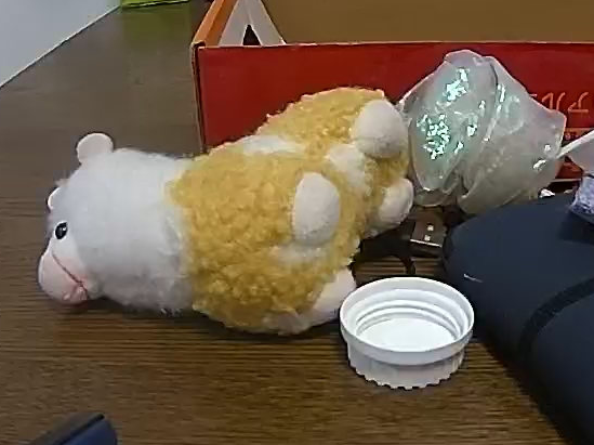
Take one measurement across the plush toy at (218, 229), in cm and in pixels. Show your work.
Real span ≈ 13.6 cm
Endpoints: (39, 262), (414, 193)
Apparent span = √((414 - 39)² + (262 - 193)²) = 381 px
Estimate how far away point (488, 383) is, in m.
0.242
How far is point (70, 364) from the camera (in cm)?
25.1
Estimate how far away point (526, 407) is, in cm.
23.1
